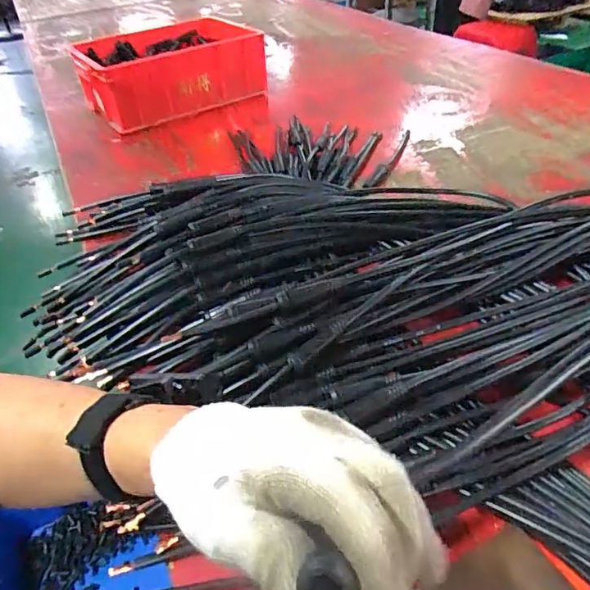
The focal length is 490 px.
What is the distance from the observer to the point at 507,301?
0.575m

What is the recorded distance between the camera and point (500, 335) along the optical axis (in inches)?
20.68

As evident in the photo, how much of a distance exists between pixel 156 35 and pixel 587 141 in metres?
1.042

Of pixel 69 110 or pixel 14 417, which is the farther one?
pixel 69 110

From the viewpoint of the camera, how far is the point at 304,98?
1.192 m

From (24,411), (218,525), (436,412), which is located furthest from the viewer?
(436,412)

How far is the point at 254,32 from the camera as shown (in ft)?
3.692

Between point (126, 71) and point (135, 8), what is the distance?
4.546ft

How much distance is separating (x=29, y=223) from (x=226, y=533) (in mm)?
2593

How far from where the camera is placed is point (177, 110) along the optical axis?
1.098 m

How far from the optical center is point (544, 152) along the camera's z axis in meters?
0.929

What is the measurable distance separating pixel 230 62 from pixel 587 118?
2.582 feet

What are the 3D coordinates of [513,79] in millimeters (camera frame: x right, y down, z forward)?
(570, -561, 1260)

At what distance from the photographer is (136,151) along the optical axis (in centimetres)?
108.2

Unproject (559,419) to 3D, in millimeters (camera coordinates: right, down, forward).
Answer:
(240, 113, 450)

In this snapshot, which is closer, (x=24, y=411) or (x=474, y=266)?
(x=24, y=411)

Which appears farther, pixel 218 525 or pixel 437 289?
pixel 437 289

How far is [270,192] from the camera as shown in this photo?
0.724 metres

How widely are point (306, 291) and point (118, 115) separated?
2.579ft

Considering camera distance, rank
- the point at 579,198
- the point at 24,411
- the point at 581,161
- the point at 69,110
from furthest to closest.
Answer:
the point at 69,110 → the point at 581,161 → the point at 579,198 → the point at 24,411

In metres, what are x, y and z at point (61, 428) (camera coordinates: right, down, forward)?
(-0.156, 0.089, 0.332)

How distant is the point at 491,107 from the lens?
1.073 meters

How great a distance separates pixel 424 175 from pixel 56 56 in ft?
4.587
